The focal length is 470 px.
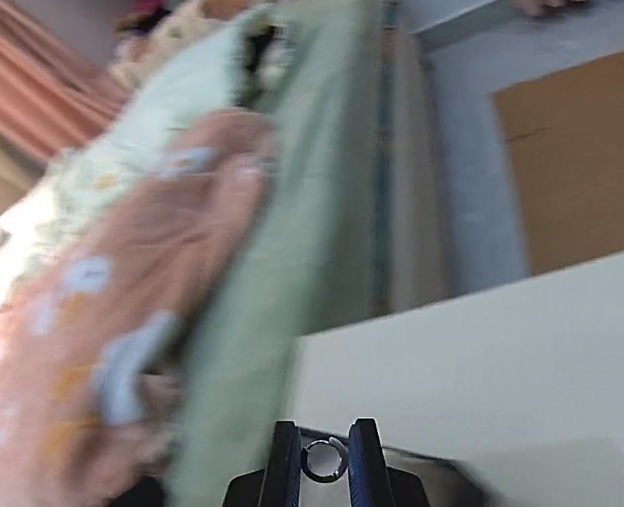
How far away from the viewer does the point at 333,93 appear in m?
0.687

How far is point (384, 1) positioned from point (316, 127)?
0.840 m

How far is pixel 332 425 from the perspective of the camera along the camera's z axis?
0.957 ft

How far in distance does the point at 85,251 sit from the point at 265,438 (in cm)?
39.0

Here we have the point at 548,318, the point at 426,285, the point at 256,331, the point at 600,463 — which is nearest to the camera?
the point at 600,463

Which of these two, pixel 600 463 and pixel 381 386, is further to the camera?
pixel 381 386

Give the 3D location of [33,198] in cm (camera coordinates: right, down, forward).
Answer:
(-95.4, -21.9, 141.6)

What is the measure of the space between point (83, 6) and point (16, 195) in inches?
40.96

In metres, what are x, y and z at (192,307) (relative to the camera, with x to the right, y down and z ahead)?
(-0.124, 0.054, 0.473)

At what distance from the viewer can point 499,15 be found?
4.672ft

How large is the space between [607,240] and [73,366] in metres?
0.843

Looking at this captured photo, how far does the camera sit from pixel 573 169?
34.50 inches

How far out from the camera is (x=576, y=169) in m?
0.876

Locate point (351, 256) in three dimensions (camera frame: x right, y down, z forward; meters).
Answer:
(0.042, 0.003, 0.501)

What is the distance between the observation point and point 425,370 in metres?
0.277

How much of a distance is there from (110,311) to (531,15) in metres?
1.617

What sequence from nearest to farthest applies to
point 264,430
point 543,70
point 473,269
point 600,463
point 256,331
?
point 600,463 < point 264,430 < point 256,331 < point 473,269 < point 543,70

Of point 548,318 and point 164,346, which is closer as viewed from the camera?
point 548,318

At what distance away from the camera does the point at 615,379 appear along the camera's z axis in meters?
0.199

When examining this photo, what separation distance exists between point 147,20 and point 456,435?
238.7 cm

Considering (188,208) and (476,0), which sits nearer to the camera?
(188,208)

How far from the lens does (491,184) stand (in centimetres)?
100.7

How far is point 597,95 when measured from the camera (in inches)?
37.79
